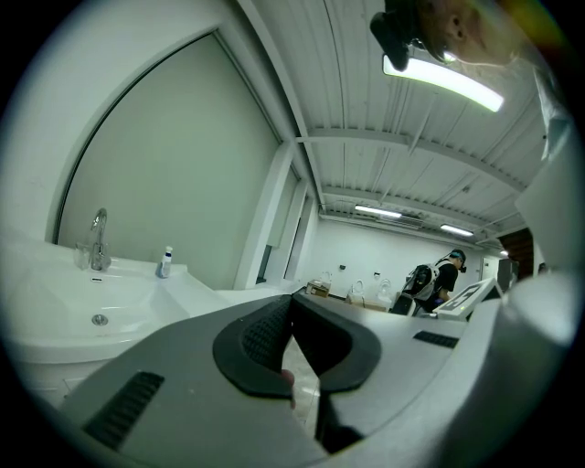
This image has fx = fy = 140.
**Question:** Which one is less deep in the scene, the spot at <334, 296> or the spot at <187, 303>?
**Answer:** The spot at <187, 303> is the nearer one.

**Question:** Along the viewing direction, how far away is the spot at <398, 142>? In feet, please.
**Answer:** Roughly 3.9 feet.

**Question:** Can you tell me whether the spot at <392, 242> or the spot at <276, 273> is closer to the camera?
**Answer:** The spot at <276, 273> is nearer the lens.

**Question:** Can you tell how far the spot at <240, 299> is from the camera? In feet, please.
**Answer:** That's 3.4 feet.

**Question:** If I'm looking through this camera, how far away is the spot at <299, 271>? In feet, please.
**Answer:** Close to 10.2 feet.

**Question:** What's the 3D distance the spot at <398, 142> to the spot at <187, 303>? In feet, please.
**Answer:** Around 7.4 feet, point to point.

